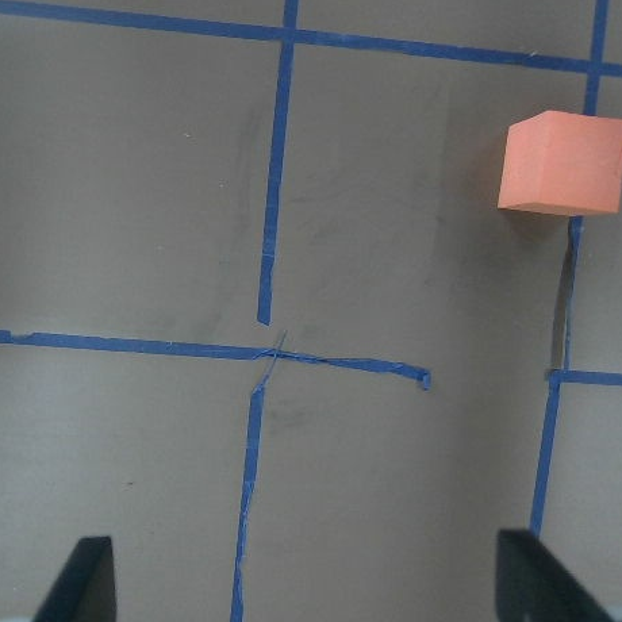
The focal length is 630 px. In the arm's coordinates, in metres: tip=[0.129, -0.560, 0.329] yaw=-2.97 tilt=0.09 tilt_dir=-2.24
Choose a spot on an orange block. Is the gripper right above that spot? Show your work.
Orange block: at (563, 162)
Going straight down, the gripper lands at: (246, 376)
Gap right in the image ≈ 0.216 m
Gap up in the image ≈ 0.148 m
Image right, in the arm's axes = (cos(yaw), sin(yaw)) = (cos(-2.97), sin(-2.97)) = (-0.985, -0.171)
Image up, in the arm's axes = (-sin(yaw), cos(yaw)) = (0.171, -0.985)
Move = gap right × image right + gap up × image up = 0.216 × (-0.985, -0.171) + 0.148 × (0.171, -0.985) = (-0.187, -0.183) m
New position = tip + move = (0.129, -0.560) + (-0.187, -0.183) = (-0.058, -0.743) m
Length of the move = √((-0.187)² + (-0.183)²) = 0.262 m
Lined up (within 0.02 m)? 0.262 ≥ 0.02, so no
